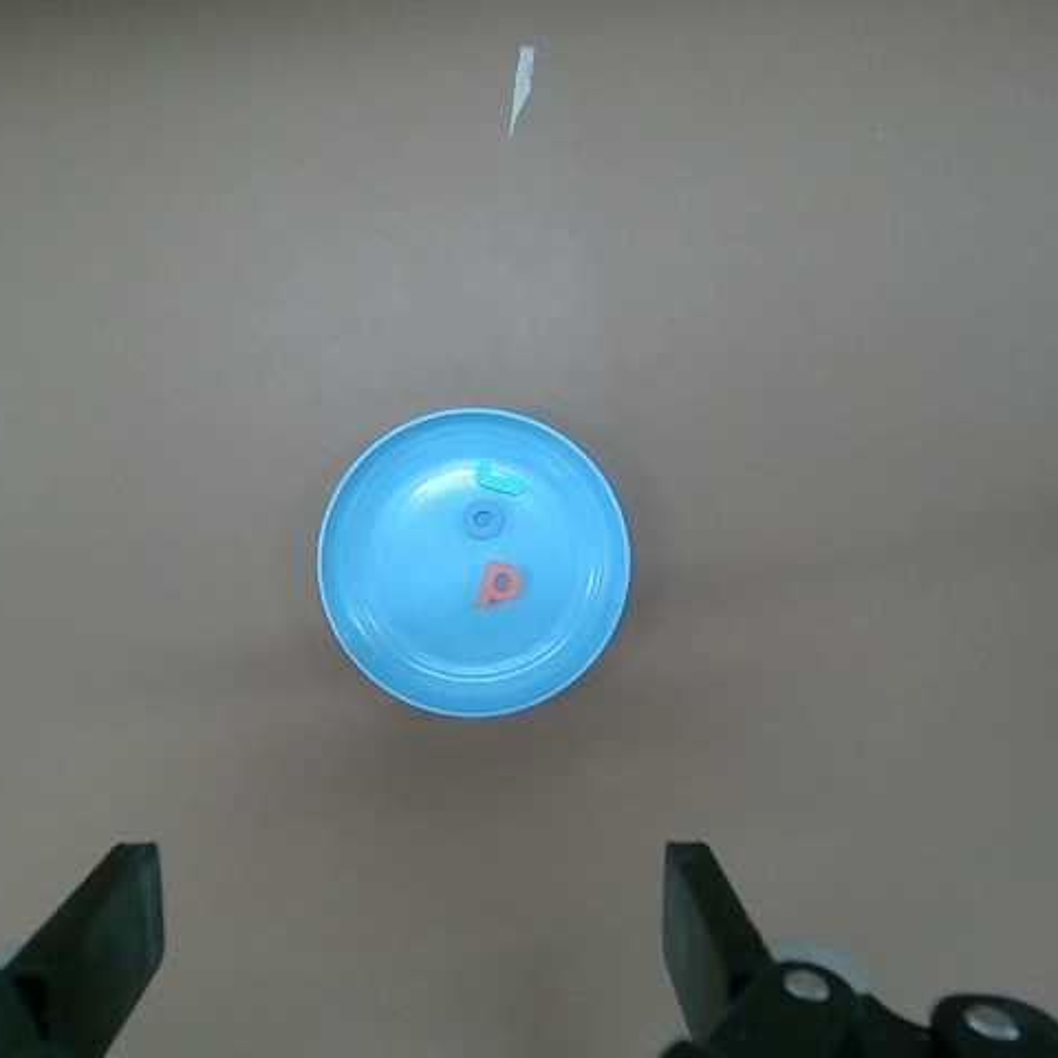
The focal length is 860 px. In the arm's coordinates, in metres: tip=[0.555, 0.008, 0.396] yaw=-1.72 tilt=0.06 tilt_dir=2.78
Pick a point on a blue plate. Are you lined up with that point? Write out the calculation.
Blue plate: pixel (474, 541)
Going straight down, the gripper lands at: (462, 543)
Offset right in the image: about 0.009 m
Offset up in the image: about 0.001 m
Image right, in the arm's axes = (cos(yaw), sin(yaw)) = (cos(-1.72), sin(-1.72)) = (-0.149, -0.989)
Image up, in the arm's axes = (-sin(yaw), cos(yaw)) = (0.989, -0.149)
Move = offset right * image right + offset up * image up = 0.009 * (-0.149, -0.989) + 0.001 * (0.989, -0.149) = (0.000, -0.009) m
New position = tip + move = (0.555, 0.008) + (0.000, -0.009) = (0.555, -0.001) m
Length of the move = sqrt(0.000^2 + (-0.009)^2) = 0.009 m
Lined up (within 0.02 m)? 0.009 < 0.02, so yes
